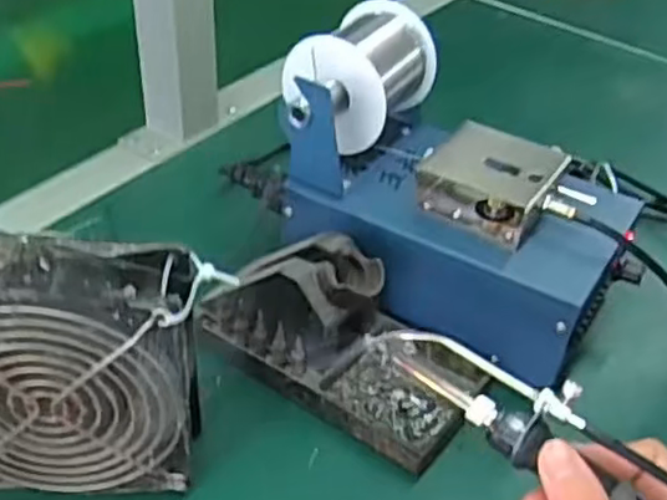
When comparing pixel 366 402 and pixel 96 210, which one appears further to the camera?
pixel 96 210

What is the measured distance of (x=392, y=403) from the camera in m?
0.434

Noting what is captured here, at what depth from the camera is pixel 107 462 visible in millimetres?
367

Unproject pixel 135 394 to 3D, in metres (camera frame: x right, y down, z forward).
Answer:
(-0.083, 0.061, 0.344)

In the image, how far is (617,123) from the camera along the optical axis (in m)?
0.757

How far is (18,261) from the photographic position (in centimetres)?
33.0

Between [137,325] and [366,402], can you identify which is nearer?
[137,325]

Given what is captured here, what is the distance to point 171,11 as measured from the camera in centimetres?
57.9

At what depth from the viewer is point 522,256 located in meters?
0.441

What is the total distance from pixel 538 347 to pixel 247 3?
1.771ft

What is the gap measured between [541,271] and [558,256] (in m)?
0.017

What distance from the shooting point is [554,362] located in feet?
1.419

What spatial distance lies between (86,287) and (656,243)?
43.0 cm

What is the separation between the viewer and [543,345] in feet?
1.425

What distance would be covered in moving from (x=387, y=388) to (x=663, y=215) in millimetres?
274

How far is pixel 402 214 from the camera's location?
464 millimetres

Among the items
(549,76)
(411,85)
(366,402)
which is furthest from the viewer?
(549,76)

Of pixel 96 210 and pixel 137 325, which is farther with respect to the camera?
pixel 96 210

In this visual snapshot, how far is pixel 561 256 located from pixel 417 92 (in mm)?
141

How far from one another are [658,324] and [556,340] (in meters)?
0.120

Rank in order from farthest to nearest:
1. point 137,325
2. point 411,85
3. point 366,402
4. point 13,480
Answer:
point 411,85, point 366,402, point 13,480, point 137,325

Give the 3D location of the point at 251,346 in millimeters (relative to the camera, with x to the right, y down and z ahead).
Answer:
(-44, 53, 447)

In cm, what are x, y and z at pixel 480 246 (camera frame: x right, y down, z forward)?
(7.9, -0.1, 44.8)
